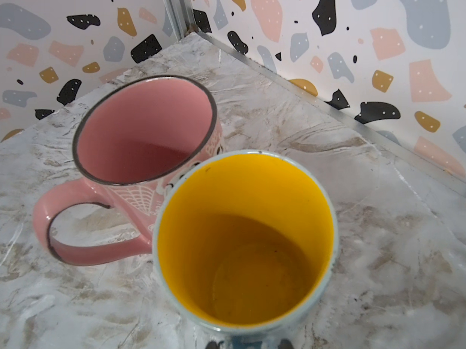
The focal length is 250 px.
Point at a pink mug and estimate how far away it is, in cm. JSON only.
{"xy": [150, 130], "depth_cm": 18.8}
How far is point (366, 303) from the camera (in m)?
0.201
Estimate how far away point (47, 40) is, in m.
0.370
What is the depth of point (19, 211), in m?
0.282
